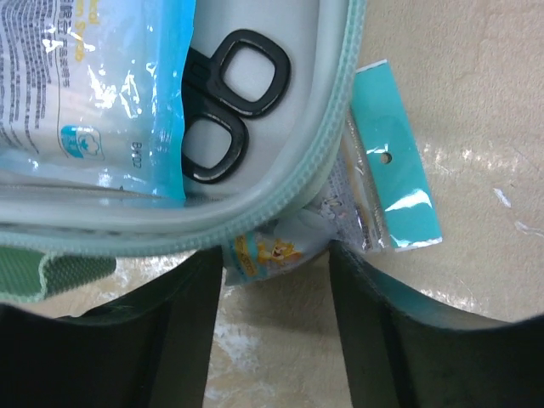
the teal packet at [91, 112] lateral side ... Left.
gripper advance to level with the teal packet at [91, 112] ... 0.031 m.
